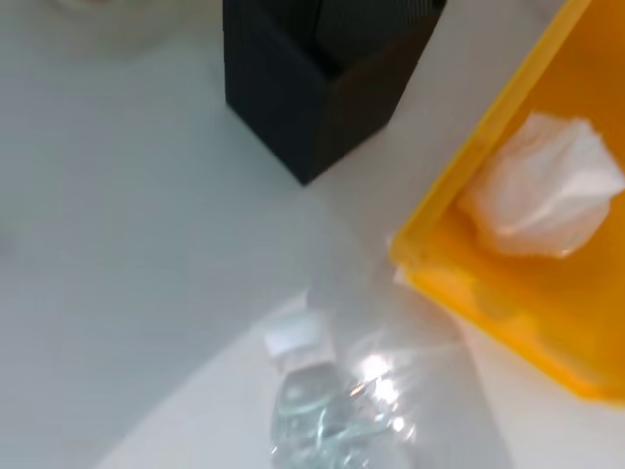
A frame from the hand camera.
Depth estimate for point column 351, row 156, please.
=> I'd estimate 355 millimetres.
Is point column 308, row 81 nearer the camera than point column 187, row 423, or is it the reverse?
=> It looks like point column 308, row 81 is nearer.
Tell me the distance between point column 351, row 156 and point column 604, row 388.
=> About 183 millimetres.
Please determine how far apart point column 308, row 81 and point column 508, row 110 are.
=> Somewhere around 83 millimetres.
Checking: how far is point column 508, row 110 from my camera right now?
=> Looks like 240 millimetres.
